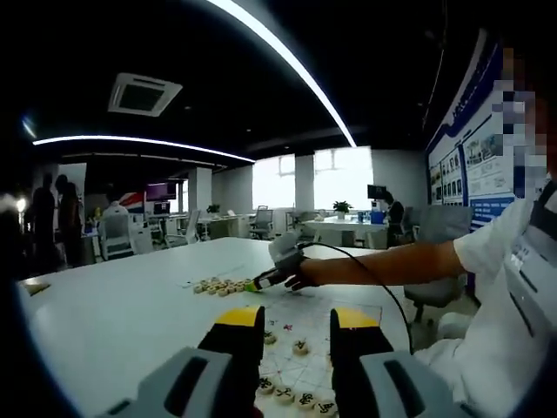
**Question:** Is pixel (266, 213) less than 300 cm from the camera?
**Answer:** no

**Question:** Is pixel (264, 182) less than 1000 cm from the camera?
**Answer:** yes

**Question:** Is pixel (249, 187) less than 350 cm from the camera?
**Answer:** no

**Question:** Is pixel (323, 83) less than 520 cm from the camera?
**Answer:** yes

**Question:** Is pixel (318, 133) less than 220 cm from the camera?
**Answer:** no

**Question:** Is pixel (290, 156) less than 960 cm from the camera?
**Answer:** yes

